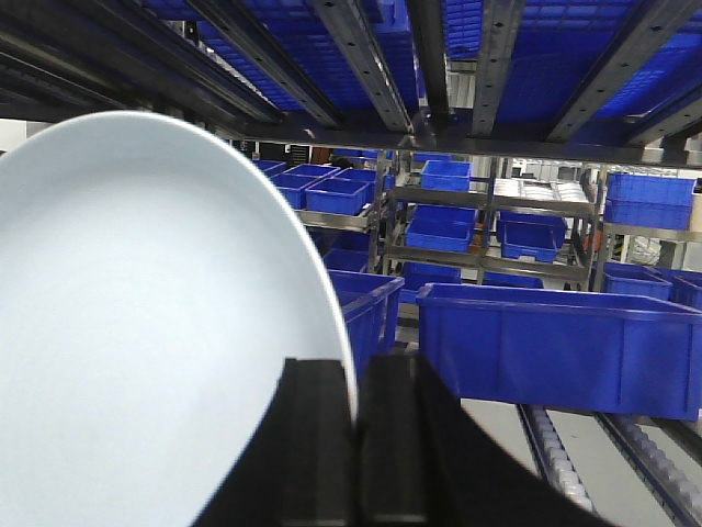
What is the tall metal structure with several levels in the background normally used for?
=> It is normally used for storing and organizing things on its shelves.
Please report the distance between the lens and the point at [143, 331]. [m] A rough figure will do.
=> 0.16 m
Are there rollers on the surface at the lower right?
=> Yes, there are.
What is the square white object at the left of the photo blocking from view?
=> It's rounded, not square, and it hides part of the shelving area.
